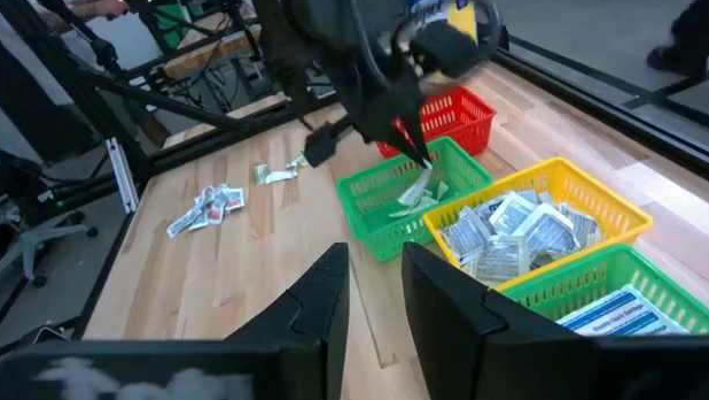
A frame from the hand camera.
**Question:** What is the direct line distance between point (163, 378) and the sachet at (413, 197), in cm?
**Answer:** about 42.1 centimetres

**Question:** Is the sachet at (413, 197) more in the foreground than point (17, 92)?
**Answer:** yes

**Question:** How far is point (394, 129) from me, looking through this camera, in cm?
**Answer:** about 36.2 centimetres

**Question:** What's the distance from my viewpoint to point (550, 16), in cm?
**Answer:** about 290.9 centimetres

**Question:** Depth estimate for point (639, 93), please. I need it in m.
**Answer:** about 1.864 metres

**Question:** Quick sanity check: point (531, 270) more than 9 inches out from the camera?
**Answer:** yes

